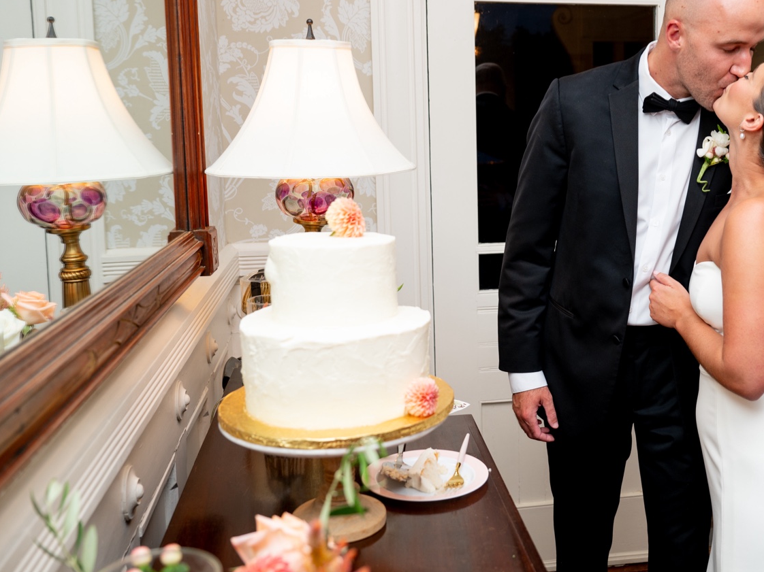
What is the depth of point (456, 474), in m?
1.290
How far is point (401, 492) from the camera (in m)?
1.295
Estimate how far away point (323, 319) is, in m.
1.066
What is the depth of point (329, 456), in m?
1.047
